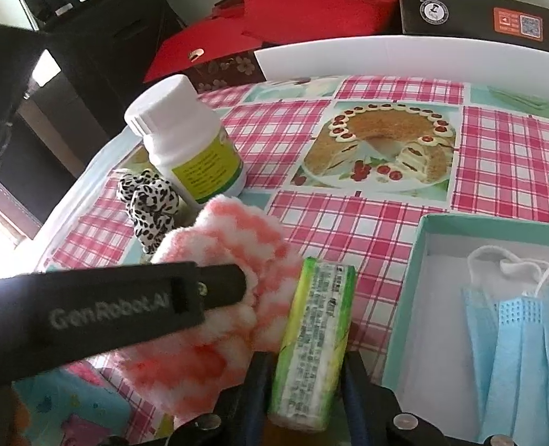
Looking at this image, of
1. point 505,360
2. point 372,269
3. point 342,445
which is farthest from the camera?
point 372,269

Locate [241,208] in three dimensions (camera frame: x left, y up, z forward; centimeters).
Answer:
(1.6, 0.7, 16.0)

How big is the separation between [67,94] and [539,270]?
88.8 cm

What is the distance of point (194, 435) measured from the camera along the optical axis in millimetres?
65

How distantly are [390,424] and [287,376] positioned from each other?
3.9 cm

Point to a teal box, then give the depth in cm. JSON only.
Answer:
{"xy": [427, 248], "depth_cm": 14.6}

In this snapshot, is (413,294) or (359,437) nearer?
(359,437)

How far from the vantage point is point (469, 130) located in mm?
208

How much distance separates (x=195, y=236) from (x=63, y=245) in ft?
0.875

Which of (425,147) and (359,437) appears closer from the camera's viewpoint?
(359,437)

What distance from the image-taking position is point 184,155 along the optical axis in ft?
0.684

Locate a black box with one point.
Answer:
(475, 19)

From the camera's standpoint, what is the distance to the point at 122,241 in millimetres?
274

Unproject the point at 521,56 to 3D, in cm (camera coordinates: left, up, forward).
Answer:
(-24.4, 18.9, 22.9)

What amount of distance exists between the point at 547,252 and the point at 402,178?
0.105m

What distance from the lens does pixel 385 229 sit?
181 mm

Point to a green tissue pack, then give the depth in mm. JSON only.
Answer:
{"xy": [314, 342], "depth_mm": 102}

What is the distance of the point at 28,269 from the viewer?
0.327 m

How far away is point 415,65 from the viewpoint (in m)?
0.310

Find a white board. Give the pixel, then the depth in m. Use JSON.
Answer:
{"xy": [412, 61], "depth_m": 0.310}

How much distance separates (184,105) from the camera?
7.65 inches
